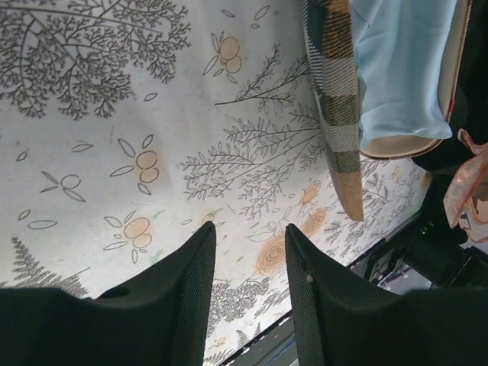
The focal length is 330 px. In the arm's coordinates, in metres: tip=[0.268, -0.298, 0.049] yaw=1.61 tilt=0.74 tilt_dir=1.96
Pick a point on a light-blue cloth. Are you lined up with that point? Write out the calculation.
Light-blue cloth: pixel (401, 26)
Where the gripper would land, going straight down: (201, 186)
Offset right in the image ≈ 0.118 m
Offset up in the image ≈ 0.068 m
Image right, in the arm's axes = (cos(yaw), sin(yaw)) = (cos(1.61), sin(1.61)) = (-0.039, 0.999)
Image up, in the arm's axes = (-sin(yaw), cos(yaw)) = (-0.999, -0.039)
Move = offset right × image right + offset up × image up = 0.118 × (-0.039, 0.999) + 0.068 × (-0.999, -0.039) = (-0.073, 0.115) m
New position = tip + move = (0.268, -0.298) + (-0.073, 0.115) = (0.195, -0.183) m
Length of the move = √((-0.073)² + 0.115²) = 0.136 m
Lined up (within 0.02 m)? 0.136 ≥ 0.02, so no
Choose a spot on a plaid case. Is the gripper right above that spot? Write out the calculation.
Plaid case: pixel (331, 37)
Where the gripper would land, going straight down: (201, 186)
Offset right in the image ≈ 0.032 m
Offset up in the image ≈ 0.078 m
Image right, in the arm's axes = (cos(yaw), sin(yaw)) = (cos(1.61), sin(1.61)) = (-0.039, 0.999)
Image up, in the arm's axes = (-sin(yaw), cos(yaw)) = (-0.999, -0.039)
Move = offset right × image right + offset up × image up = 0.032 × (-0.039, 0.999) + 0.078 × (-0.999, -0.039) = (-0.079, 0.029) m
New position = tip + move = (0.268, -0.298) + (-0.079, 0.029) = (0.189, -0.269) m
Length of the move = √((-0.079)² + 0.029²) = 0.084 m
Lined up (within 0.02 m)? 0.084 ≥ 0.02, so no
